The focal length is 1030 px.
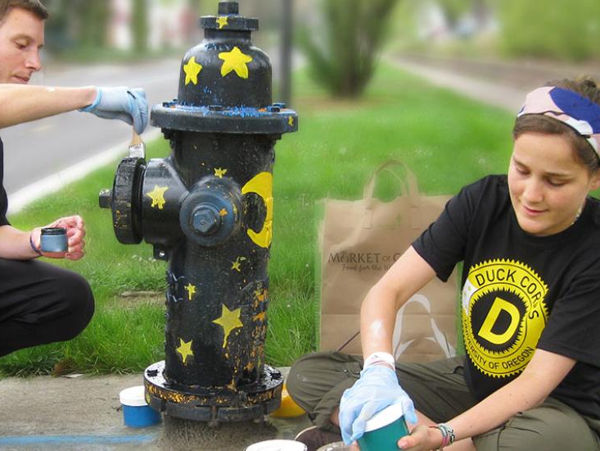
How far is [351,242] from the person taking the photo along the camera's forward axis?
10.6 ft

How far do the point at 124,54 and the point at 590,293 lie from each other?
45.2 m

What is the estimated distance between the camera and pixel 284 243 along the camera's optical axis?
4914mm

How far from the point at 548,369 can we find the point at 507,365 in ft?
0.68

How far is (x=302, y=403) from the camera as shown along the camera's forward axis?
2.85 m

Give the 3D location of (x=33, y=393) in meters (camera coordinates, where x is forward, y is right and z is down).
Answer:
(3.26, -0.85, 0.54)

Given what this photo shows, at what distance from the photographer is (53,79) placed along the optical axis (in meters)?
28.3

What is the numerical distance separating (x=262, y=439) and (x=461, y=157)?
5.61 metres

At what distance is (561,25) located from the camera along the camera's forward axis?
1047 cm

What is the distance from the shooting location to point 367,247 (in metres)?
3.21

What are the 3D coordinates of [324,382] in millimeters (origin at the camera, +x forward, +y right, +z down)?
(2846, 67, 432)

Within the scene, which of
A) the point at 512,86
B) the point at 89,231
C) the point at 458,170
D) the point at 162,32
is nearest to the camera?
the point at 89,231

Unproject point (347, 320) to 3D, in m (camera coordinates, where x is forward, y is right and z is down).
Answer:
(3.27, 0.15, 0.30)

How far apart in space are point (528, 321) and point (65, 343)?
173 cm

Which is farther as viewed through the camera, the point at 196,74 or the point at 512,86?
the point at 512,86

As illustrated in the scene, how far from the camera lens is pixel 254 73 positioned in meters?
2.58

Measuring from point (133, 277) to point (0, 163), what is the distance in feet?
5.10

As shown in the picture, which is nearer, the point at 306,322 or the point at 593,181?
the point at 593,181

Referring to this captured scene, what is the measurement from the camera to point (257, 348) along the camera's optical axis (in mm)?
2808

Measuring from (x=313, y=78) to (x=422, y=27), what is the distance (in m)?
2.02

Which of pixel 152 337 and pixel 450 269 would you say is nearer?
pixel 450 269

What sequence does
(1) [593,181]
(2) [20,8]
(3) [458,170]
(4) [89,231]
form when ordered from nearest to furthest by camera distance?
(1) [593,181] → (2) [20,8] → (4) [89,231] → (3) [458,170]

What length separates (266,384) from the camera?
2861 millimetres
